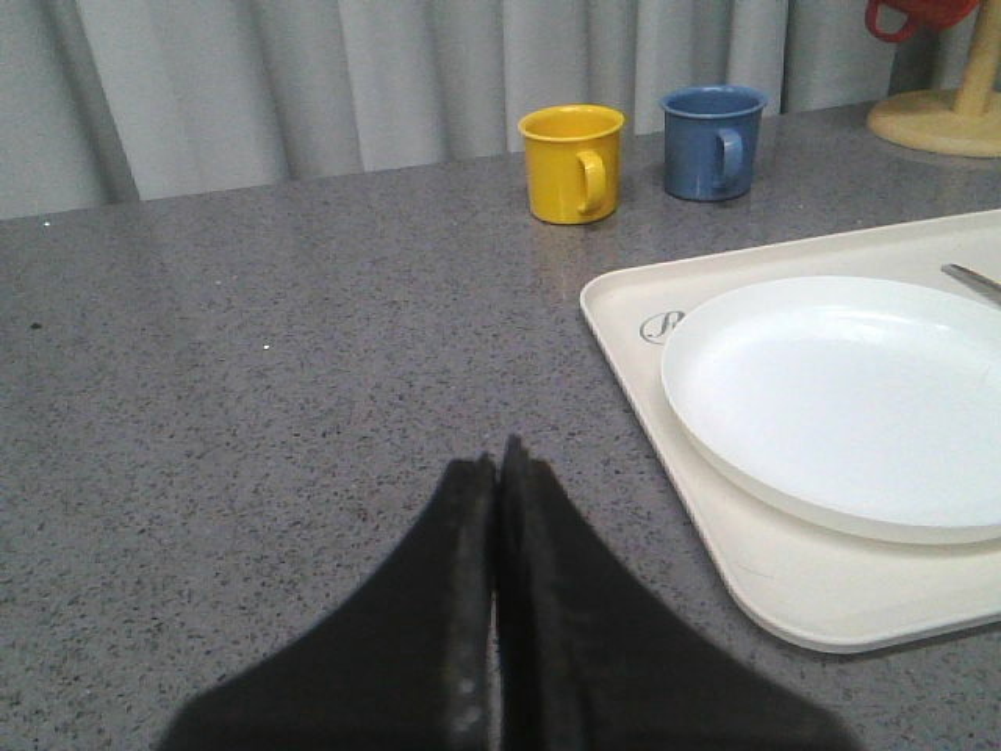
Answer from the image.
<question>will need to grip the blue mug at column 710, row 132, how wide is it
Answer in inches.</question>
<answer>roughly 2.6 in</answer>
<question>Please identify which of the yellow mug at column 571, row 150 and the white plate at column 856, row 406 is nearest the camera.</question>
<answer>the white plate</answer>
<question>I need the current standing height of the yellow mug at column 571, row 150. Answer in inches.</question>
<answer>roughly 2.6 in</answer>
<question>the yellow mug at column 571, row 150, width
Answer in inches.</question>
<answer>roughly 2.6 in</answer>
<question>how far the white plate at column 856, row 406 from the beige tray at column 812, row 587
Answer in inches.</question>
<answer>roughly 4.5 in</answer>
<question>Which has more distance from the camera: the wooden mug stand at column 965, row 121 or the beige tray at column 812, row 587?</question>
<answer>the wooden mug stand</answer>
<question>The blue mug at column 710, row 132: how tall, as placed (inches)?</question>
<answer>roughly 2.6 in</answer>
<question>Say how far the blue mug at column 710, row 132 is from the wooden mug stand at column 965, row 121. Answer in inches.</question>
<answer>roughly 10.3 in</answer>
